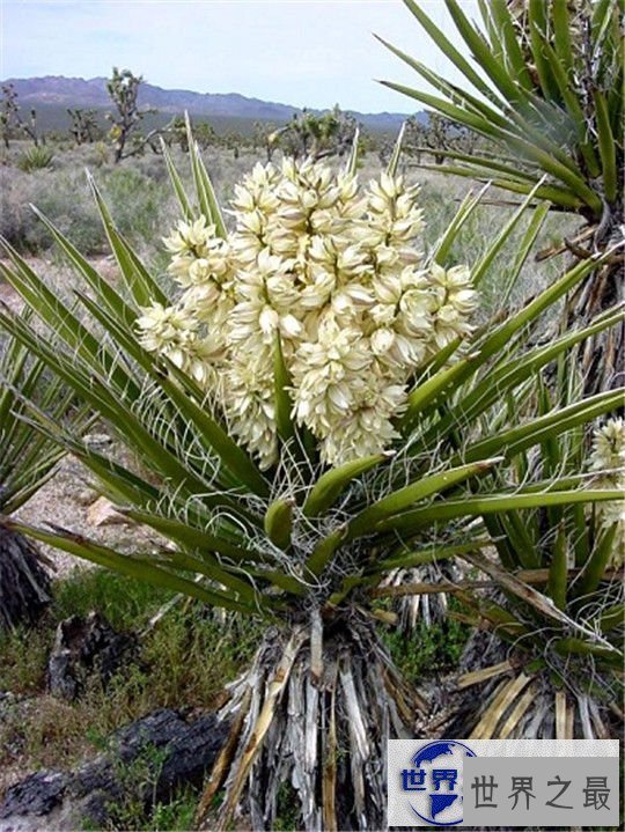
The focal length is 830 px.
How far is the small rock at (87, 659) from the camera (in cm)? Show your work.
Edges: (49, 655), (135, 654)
Real size ≈ 28.8 cm
Size in the image = √((135 − 49)² + (655 − 654)²) = 86 px
Distance from the camera = focal length × real size / size in the image = 830 × 28.8 / 86 = 278.0 cm
